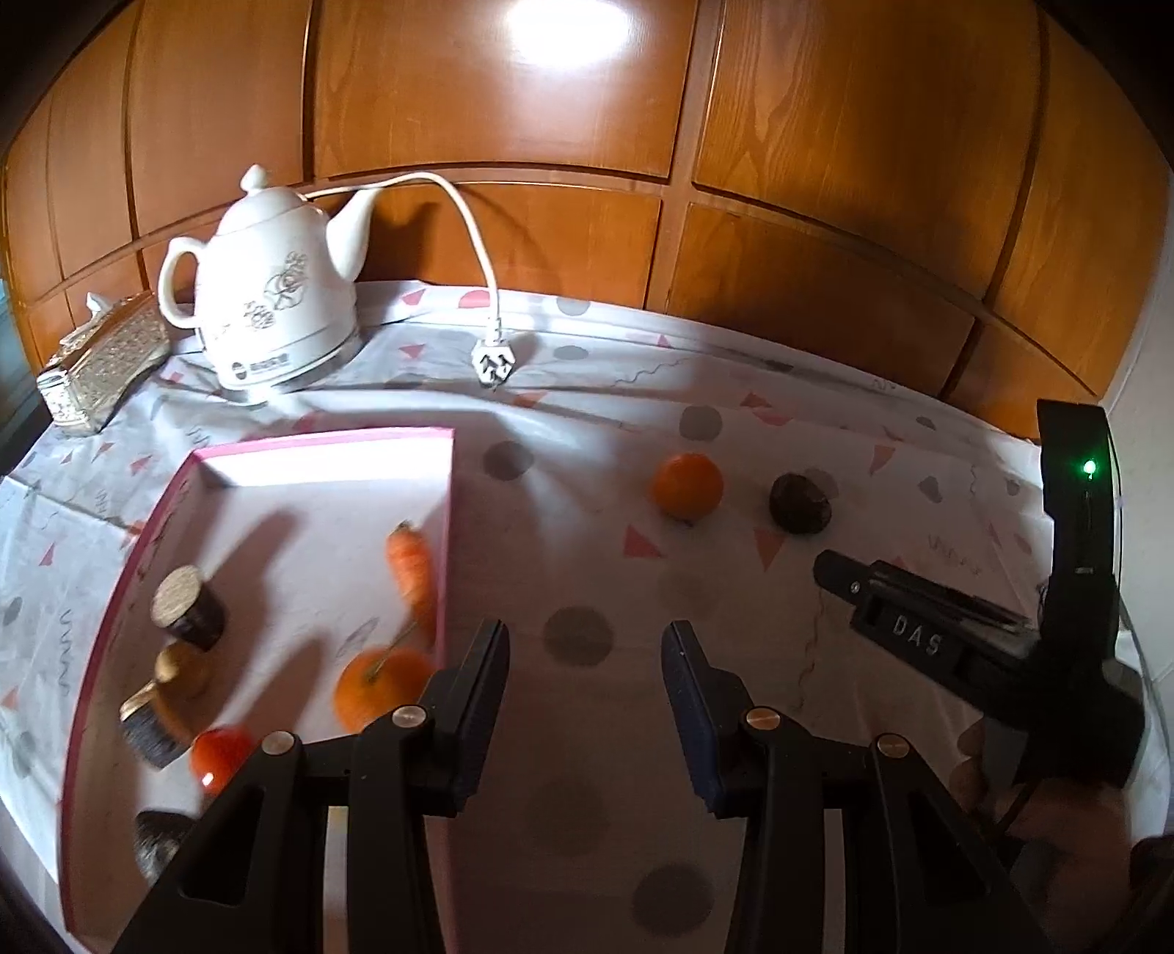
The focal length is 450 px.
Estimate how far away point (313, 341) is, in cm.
30.0
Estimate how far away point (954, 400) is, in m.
0.412
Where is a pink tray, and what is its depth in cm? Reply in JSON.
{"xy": [287, 525], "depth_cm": 21.0}
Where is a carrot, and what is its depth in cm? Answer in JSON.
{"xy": [409, 558], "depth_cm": 18.9}
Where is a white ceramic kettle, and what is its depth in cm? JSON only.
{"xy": [279, 266], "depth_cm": 24.2}
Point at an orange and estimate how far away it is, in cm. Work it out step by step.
Position in the image: (687, 485)
Edge pixels: (658, 471), (719, 502)
Size in the image = sqrt((719 - 658)**2 + (502 - 471)**2) = 68 px
True size ~ 3.8 cm
Depth = focal length * true size / size in the image = 450 * 3.8 / 68 = 25.1 cm
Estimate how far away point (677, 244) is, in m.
0.368
